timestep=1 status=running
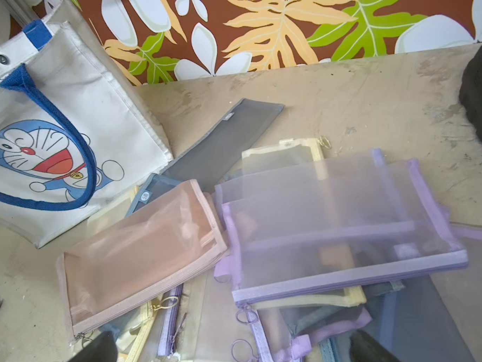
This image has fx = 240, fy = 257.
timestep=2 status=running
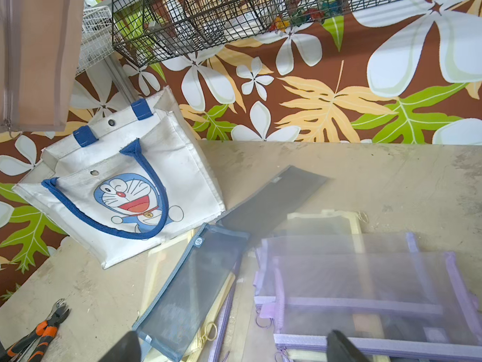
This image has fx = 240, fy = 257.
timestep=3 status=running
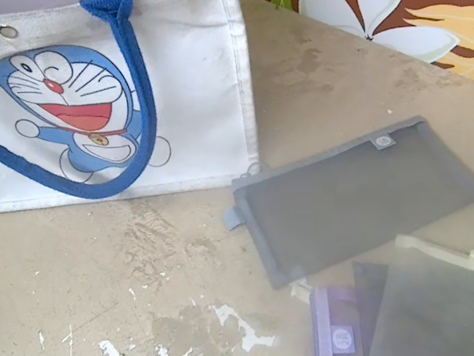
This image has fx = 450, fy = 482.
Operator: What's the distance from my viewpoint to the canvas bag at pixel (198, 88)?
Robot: Approximately 0.390 m.
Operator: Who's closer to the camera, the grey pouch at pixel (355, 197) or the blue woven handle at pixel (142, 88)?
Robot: The blue woven handle, it seems.
